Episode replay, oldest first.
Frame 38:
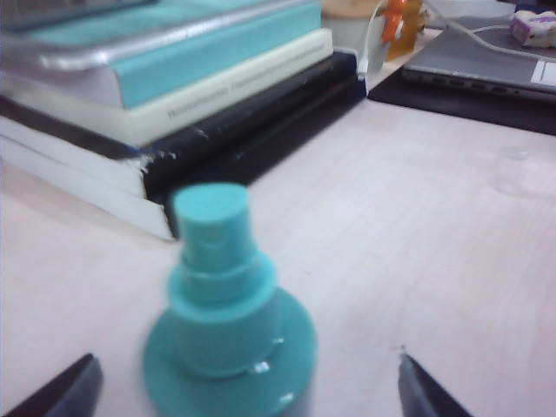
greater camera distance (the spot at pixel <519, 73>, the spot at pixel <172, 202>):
spot at pixel <519, 73>
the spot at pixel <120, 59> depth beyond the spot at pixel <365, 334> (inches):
1.7
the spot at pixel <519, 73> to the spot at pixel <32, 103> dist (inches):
17.1
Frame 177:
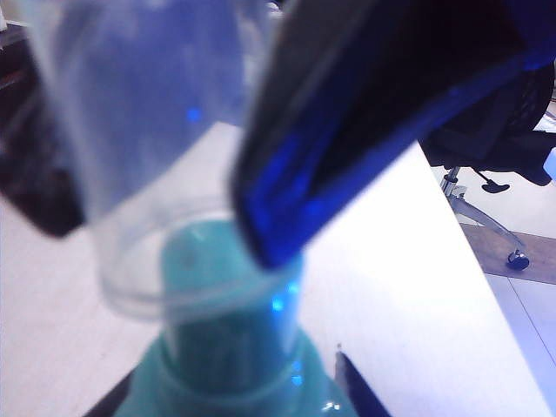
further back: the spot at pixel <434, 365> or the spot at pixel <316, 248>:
spot at pixel <316, 248>
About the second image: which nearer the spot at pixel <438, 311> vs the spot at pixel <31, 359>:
spot at pixel <31, 359>
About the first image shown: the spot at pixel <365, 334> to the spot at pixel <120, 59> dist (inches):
7.8
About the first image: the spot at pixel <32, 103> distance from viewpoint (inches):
10.5
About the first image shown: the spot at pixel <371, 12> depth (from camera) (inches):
16.3
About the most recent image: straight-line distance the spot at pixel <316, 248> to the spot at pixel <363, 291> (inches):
1.4
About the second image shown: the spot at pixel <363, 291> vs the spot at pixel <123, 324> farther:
spot at pixel <363, 291>
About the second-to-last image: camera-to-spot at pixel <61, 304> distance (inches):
8.1
